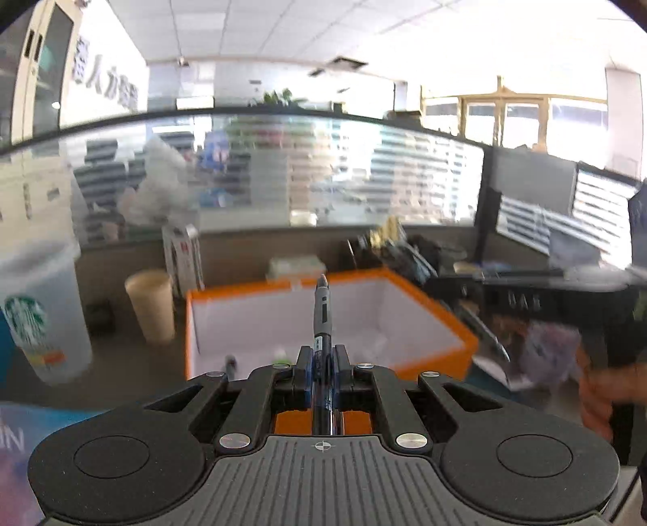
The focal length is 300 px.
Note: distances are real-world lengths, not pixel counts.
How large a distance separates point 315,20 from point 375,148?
3223 millimetres

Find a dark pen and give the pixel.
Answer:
[322,312]

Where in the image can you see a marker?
[231, 362]

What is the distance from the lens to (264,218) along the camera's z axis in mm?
517

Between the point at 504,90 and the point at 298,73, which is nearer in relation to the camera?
the point at 504,90

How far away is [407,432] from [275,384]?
4.8 centimetres

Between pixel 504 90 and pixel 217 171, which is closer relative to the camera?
pixel 217 171

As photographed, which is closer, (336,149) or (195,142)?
(195,142)

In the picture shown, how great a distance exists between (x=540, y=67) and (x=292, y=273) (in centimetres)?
436.3

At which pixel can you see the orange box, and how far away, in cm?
(429,312), 36.3 cm

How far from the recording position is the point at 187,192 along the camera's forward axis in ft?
1.48

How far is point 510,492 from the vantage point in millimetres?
38

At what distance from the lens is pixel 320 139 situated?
0.49 meters

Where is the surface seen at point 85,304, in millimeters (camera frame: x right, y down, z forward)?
(-445, 46, 429)

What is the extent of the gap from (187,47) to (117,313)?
4.29 meters

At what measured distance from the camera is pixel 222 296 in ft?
1.17

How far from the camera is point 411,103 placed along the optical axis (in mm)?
4831

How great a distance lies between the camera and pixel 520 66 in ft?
8.54

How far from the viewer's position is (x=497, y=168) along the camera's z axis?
0.63 metres

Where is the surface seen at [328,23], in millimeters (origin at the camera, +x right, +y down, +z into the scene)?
(42, -2887, 2510)
